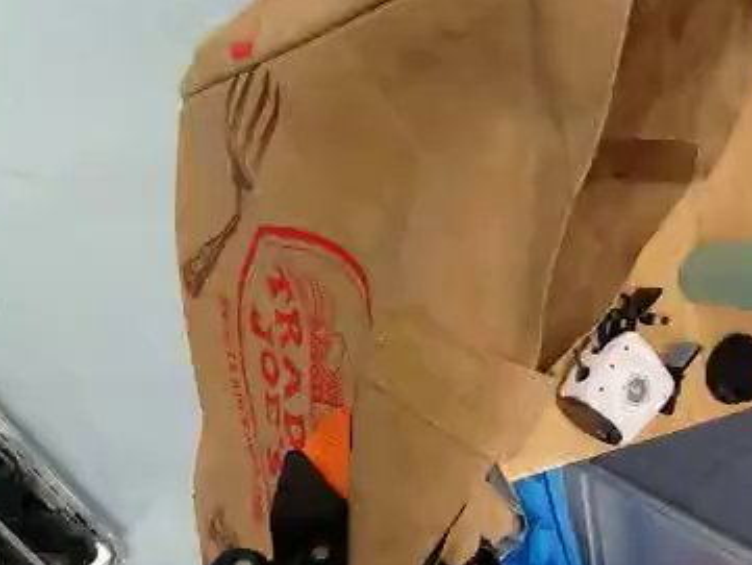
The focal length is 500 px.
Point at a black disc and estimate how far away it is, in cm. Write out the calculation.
Pixel: (740, 367)
Edges: (740, 334), (740, 403)
Apparent size = 403 - 334 = 69 px
Real size ≈ 8.9 cm
Depth = focal length × real size / apparent size = 500 × 8.9 / 69 = 64.5 cm
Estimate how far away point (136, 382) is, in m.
1.15
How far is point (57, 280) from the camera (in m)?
1.08
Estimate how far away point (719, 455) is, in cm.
93.3
